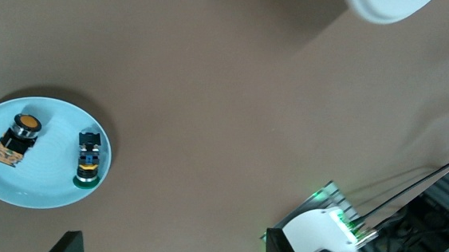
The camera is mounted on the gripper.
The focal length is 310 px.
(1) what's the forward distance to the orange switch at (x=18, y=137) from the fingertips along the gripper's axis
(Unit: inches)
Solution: Approx. 9.2 in.
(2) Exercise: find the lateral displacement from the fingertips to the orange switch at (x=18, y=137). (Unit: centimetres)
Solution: I'd say 22.0 cm left.
